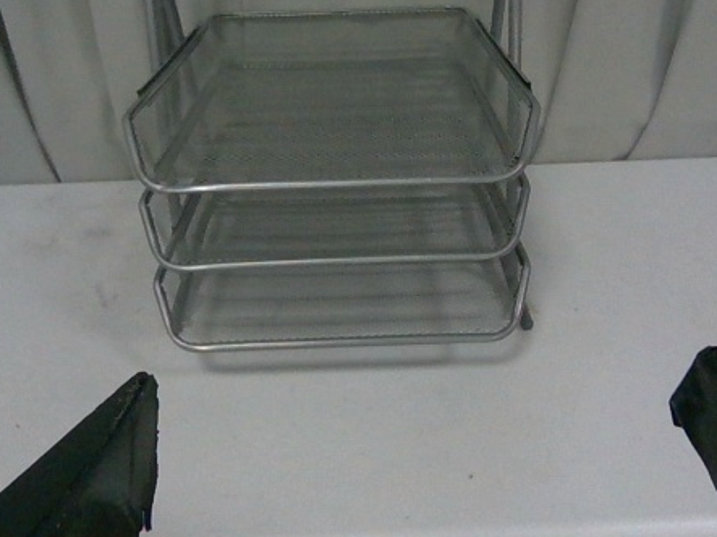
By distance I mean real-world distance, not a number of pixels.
How distant is pixel (86, 73) from pixel (418, 393)?
Best guess: 0.471 m.
whether pixel (214, 531) is farther from the viewer than pixel (398, 369)
Reply YES or NO.
NO.
camera to pixel (418, 393) distance pls
Close to 0.463 m.
What's the length of the vector from pixel (25, 233) to pixel (214, 531)?
Close to 0.408 m.
Next, the distance between pixel (444, 329) and pixel (216, 298).
0.194 m or so.
Camera-wise, pixel (86, 73) or pixel (444, 329), which is closer?
Pixel (444, 329) sits closer.
distance camera pixel (25, 233)
The camera is 0.638 m from pixel (25, 233).
Depth of pixel (216, 298) from the viewer?
Roughly 0.552 m.
